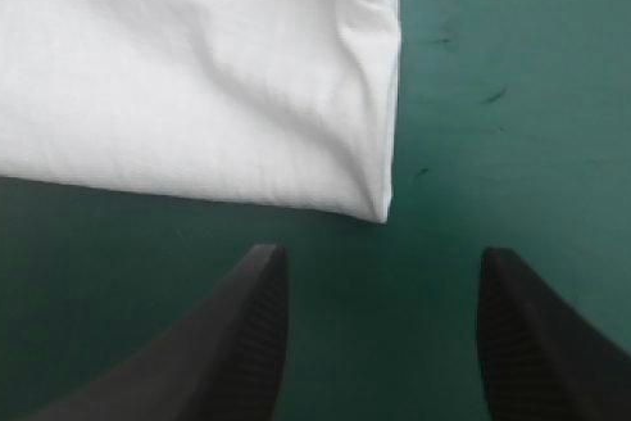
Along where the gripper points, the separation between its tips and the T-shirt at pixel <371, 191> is 2 in.
